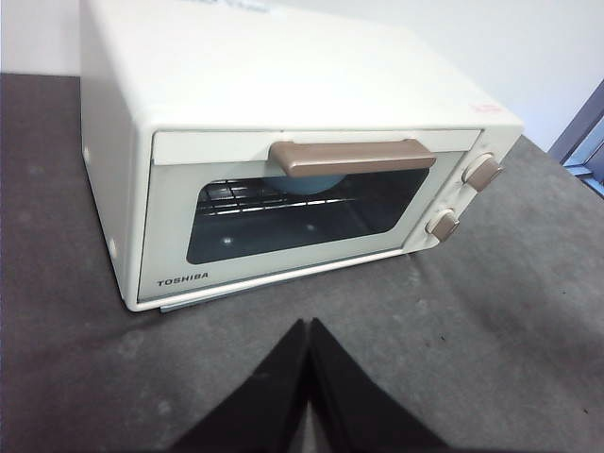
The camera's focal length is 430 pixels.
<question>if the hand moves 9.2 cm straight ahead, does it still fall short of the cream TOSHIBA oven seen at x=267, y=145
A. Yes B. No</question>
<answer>A.</answer>
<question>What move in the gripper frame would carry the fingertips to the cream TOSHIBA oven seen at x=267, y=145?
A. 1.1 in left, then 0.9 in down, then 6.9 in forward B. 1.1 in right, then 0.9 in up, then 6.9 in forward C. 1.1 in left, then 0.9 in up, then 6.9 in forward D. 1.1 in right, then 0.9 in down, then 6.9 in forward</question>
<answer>C.</answer>
